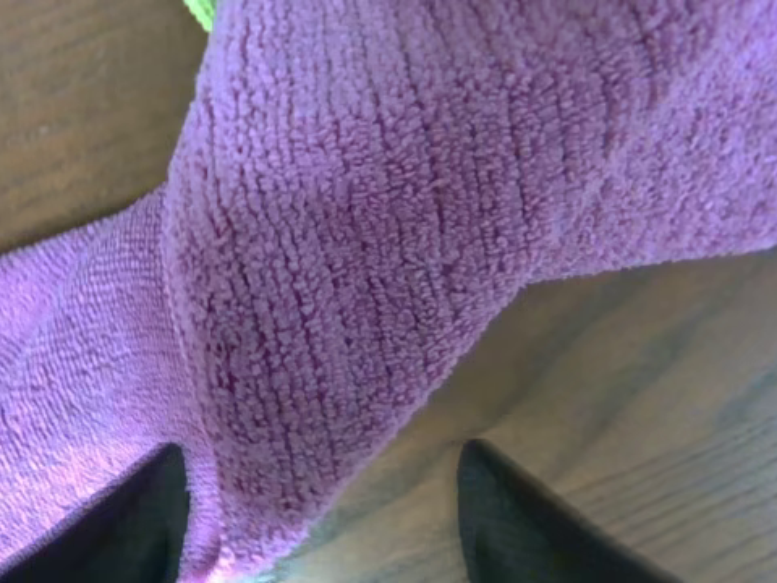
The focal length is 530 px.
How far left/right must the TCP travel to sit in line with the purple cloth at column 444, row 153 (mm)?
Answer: Right by 25 millimeters.
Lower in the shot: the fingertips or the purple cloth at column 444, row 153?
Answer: The fingertips.
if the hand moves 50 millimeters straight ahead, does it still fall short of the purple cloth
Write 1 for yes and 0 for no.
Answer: 0
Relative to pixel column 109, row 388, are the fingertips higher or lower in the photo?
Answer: Lower.
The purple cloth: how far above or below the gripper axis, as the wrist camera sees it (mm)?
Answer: Up by 53 millimeters.
